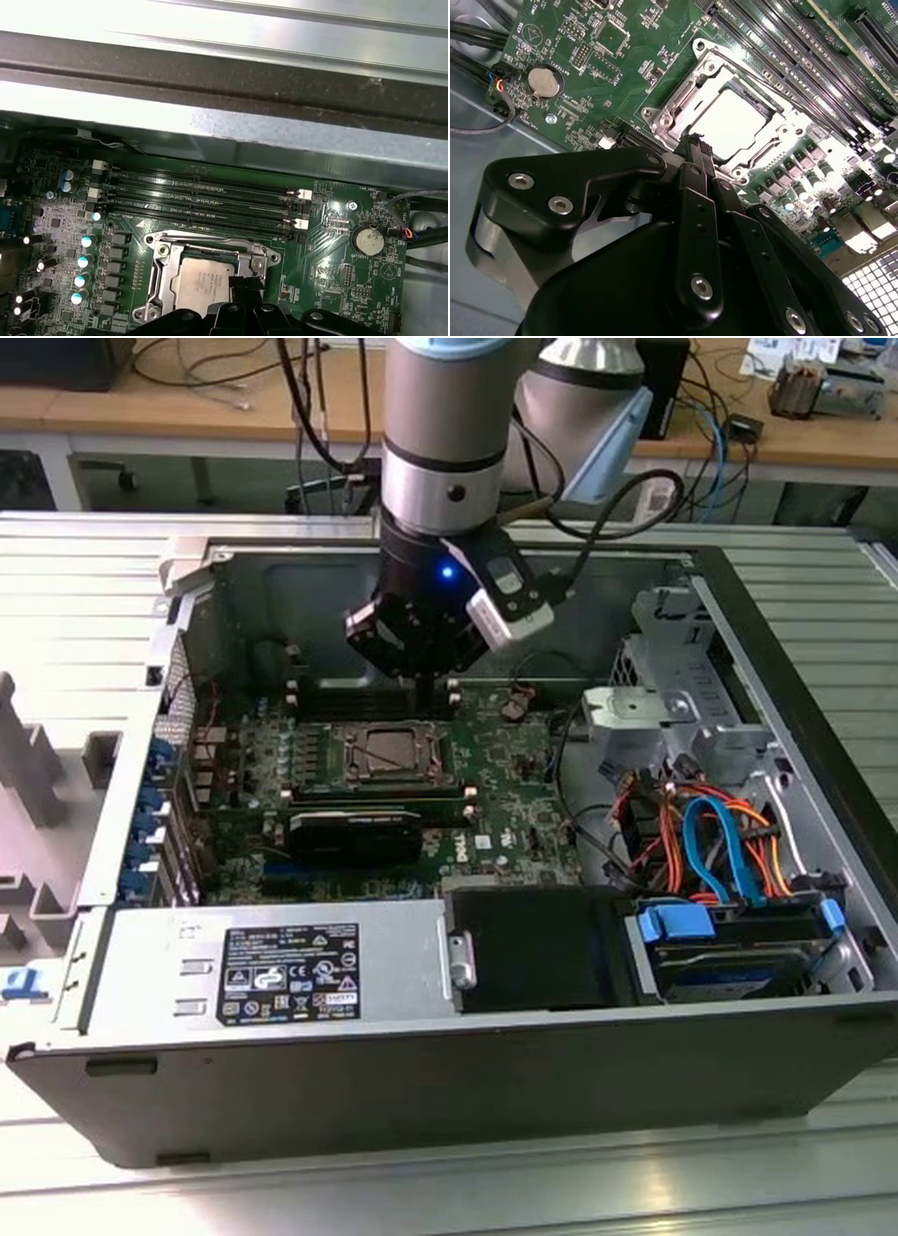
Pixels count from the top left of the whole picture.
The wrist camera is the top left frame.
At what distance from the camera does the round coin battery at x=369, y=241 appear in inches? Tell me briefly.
Depth: 7.8 inches.
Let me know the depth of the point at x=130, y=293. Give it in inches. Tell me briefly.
Approximately 8.1 inches.
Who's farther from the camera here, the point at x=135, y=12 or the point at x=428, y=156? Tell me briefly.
The farther one is the point at x=135, y=12.
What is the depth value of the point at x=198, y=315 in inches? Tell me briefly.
The camera is 4.1 inches from the point at x=198, y=315.
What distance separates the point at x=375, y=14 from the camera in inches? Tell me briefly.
Somewhere near 9.3 inches.
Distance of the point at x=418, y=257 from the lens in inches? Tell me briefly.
Maybe 8.6 inches.
